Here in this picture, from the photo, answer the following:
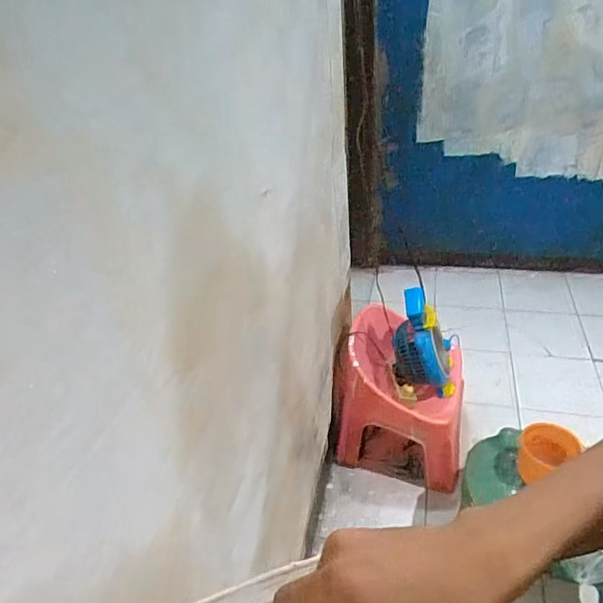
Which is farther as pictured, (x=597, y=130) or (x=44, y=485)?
(x=597, y=130)

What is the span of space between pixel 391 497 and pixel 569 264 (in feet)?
4.581

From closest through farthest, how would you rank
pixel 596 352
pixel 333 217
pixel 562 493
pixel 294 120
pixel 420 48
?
pixel 562 493, pixel 294 120, pixel 333 217, pixel 420 48, pixel 596 352

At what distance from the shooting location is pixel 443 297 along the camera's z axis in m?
2.112

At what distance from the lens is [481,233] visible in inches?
91.98

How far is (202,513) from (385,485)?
102.0 centimetres

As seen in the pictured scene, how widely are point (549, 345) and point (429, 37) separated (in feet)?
4.042

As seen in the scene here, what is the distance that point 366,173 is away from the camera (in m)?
2.076

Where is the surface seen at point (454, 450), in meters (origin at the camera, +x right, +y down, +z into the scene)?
(0.433, 0.420, 1.443)

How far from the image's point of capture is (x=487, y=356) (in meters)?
1.945

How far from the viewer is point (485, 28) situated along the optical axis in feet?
5.882

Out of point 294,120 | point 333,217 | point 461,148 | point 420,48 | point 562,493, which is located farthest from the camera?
point 461,148

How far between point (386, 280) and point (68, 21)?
1.751 metres

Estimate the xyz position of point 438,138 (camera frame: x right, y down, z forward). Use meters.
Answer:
(0.603, -0.717, 2.254)

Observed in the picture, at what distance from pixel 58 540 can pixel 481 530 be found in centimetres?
31.6

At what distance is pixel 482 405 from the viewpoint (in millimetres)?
1789

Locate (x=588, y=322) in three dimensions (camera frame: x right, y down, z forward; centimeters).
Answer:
(116.6, 8.6, 207.4)

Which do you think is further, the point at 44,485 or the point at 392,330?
the point at 392,330

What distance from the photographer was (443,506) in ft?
4.878

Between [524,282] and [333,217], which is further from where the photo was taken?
[524,282]

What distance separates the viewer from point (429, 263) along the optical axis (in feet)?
7.837

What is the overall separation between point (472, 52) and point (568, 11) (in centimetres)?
38.1

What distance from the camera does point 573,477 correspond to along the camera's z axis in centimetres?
33.4
